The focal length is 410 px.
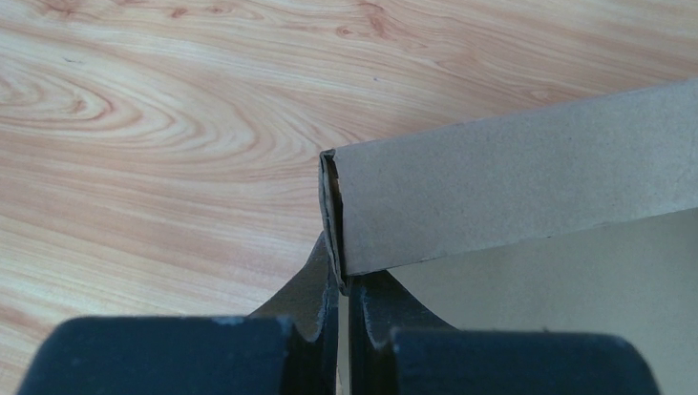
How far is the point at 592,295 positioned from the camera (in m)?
0.21

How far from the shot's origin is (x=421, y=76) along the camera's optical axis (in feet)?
0.76

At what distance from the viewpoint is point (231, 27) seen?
0.23m

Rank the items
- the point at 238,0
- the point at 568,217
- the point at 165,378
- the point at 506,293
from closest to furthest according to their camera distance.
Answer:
1. the point at 165,378
2. the point at 568,217
3. the point at 506,293
4. the point at 238,0

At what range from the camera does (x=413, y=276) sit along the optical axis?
0.710 ft

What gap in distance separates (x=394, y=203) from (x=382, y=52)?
16.1 cm

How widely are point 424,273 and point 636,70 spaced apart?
166 millimetres

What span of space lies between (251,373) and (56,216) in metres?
0.25

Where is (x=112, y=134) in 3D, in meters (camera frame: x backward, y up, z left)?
(-0.229, 0.036, 0.133)

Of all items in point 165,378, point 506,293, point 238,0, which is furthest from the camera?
point 238,0

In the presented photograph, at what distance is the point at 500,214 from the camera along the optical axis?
93 mm

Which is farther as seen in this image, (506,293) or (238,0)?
(238,0)

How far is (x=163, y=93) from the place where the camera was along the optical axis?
23.1 centimetres

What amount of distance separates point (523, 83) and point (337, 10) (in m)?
0.11

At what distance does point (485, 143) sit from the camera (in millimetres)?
94

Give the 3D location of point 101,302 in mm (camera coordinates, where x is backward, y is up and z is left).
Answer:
(-220, -56, 132)

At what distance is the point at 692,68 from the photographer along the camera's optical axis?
22.9 cm

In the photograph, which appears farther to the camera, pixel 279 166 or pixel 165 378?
pixel 279 166

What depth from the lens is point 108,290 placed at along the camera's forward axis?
0.22m

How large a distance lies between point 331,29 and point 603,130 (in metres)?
0.18

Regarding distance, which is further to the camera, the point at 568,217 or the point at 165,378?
the point at 568,217

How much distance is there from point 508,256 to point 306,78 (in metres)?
0.15

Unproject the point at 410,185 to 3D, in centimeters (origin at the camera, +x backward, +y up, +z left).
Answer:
(-9.4, 0.3, -1.4)
